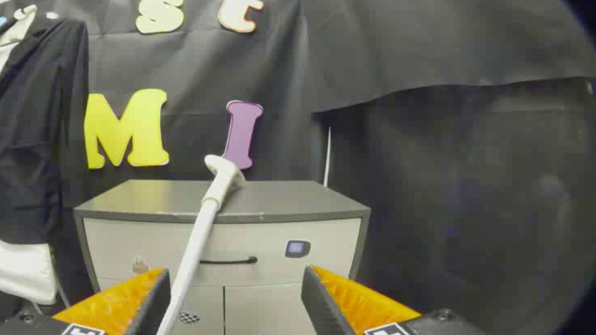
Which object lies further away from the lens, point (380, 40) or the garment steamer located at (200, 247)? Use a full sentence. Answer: In terms of distance to the camera, between point (380, 40) and the garment steamer located at (200, 247) the larger belongs to point (380, 40).
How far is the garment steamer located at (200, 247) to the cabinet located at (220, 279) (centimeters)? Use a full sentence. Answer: The garment steamer located at (200, 247) and the cabinet located at (220, 279) sit about 12.0 centimeters from each other.
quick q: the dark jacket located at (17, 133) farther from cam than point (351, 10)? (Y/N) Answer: N.
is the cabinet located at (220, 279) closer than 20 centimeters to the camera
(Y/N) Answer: N.
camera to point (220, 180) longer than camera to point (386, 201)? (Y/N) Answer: N.
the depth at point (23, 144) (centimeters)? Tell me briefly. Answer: The distance between the lens and point (23, 144) is 30.0 centimeters.
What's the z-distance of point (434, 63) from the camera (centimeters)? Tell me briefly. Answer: The camera sees point (434, 63) at a depth of 42.3 centimeters.
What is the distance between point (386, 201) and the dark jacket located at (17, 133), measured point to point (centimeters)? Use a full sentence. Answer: The direct distance between point (386, 201) and the dark jacket located at (17, 133) works out to 92.7 centimeters.
